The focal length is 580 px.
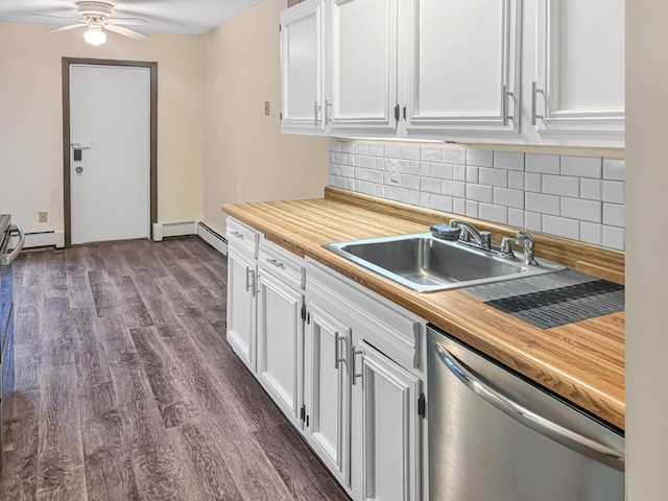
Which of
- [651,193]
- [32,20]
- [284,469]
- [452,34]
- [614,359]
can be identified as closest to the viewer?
[651,193]

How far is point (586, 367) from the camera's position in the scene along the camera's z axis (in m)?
1.09

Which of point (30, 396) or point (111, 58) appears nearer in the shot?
point (30, 396)

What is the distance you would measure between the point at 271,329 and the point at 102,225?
4424 millimetres

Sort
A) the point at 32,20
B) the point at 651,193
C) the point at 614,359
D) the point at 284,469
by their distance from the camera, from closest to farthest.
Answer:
the point at 651,193 → the point at 614,359 → the point at 284,469 → the point at 32,20

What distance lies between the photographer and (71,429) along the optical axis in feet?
8.24

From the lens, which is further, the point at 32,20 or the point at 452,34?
the point at 32,20

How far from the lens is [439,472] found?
1.45 meters

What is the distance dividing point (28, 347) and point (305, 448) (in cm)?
200

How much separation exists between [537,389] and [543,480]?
17 centimetres

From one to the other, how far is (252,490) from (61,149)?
5.01 m

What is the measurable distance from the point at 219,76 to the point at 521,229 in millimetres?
4582

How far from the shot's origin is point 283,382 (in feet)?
8.26

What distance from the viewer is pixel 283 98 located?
3.15 meters

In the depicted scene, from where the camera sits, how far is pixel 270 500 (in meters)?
2.05

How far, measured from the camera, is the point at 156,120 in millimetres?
6363

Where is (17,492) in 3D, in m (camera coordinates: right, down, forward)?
(-1.13, 0.86, 2.07)

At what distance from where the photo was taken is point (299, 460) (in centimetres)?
229

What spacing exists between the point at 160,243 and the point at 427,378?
17.7 ft

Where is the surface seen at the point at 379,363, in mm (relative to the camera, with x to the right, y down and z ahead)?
(133, 332, 1706)

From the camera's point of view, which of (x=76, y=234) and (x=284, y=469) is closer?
(x=284, y=469)

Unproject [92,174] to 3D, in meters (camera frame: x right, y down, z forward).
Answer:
(-2.57, -0.81, 6.19)

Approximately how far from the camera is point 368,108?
236 cm
